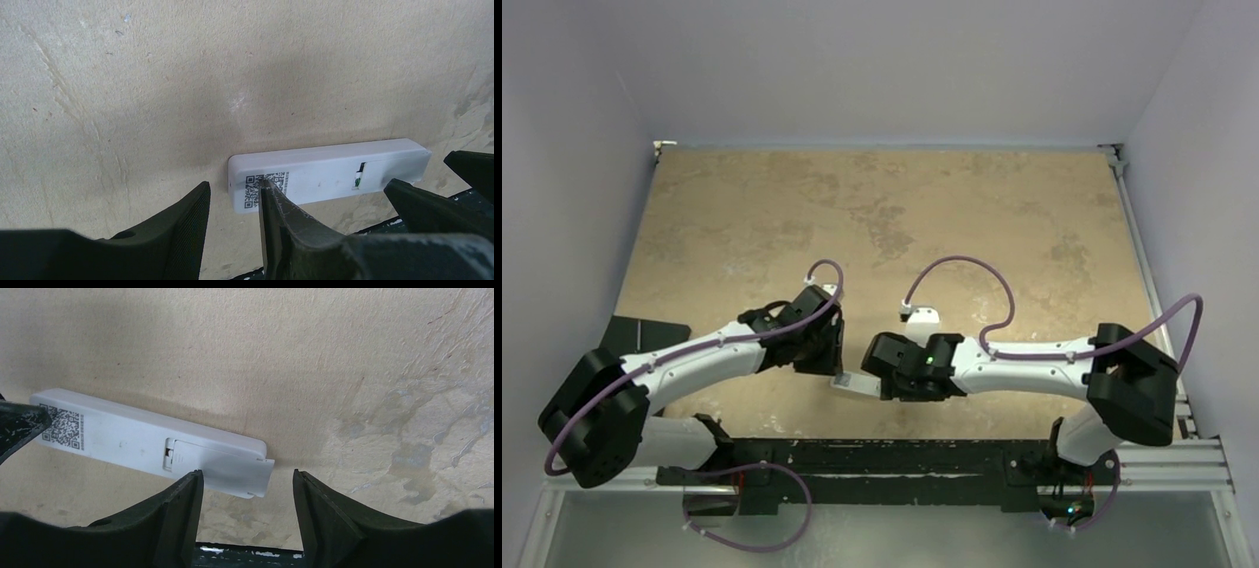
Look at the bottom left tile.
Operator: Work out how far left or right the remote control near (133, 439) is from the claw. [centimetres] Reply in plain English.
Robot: Probably 7.0 centimeters left.
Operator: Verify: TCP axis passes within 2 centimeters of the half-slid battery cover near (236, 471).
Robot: Yes
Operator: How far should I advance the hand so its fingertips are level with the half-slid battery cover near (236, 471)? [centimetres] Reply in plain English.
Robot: It's 0.7 centimeters.
